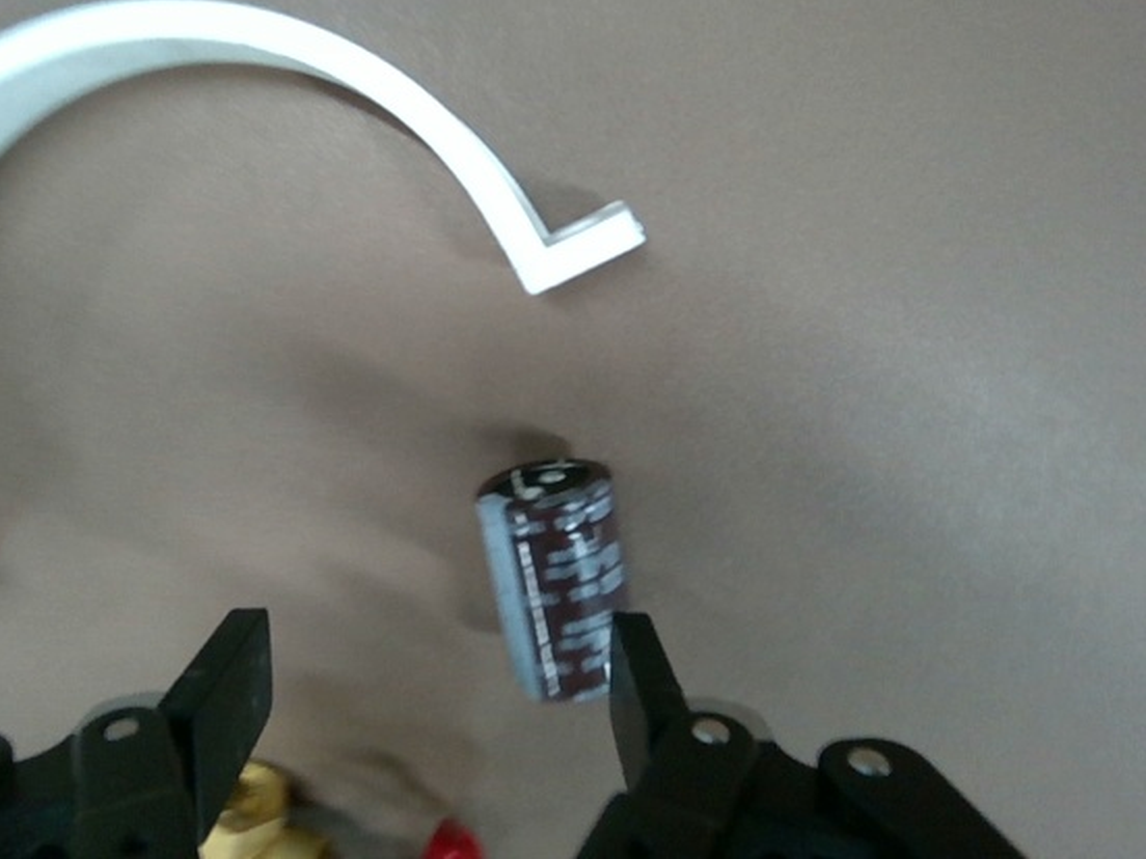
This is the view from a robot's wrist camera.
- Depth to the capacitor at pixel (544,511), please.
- Estimated at 17.2 centimetres.
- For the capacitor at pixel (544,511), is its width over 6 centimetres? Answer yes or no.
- No
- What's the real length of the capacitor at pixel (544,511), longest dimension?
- Roughly 5.2 centimetres at its longest.
